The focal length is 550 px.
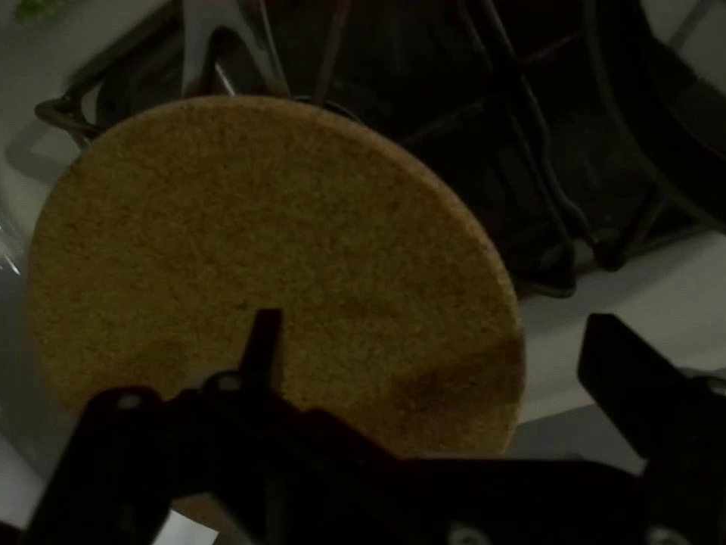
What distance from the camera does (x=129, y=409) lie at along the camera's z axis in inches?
3.99

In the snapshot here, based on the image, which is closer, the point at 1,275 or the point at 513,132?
the point at 513,132

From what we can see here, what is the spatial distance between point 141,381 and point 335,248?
10.1 centimetres

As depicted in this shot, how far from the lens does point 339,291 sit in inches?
7.03

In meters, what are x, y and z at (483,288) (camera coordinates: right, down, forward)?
(0.036, 0.005, 0.168)

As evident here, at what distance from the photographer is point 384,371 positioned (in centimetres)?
18.9

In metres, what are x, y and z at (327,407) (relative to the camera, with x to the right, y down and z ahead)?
(-0.013, 0.049, 0.201)

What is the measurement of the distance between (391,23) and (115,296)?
6.70 inches

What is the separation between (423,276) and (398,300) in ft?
0.039

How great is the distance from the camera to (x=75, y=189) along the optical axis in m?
0.181

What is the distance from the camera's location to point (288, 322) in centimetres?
18.8

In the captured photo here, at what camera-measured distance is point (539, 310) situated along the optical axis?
0.986 ft

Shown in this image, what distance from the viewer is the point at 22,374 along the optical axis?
1.033 ft

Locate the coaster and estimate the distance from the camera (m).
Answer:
(271,250), 0.177 m

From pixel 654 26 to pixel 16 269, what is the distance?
34.6 cm

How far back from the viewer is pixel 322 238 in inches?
6.74

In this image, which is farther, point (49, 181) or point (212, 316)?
point (49, 181)

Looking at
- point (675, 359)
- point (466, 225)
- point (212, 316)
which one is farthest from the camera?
point (675, 359)
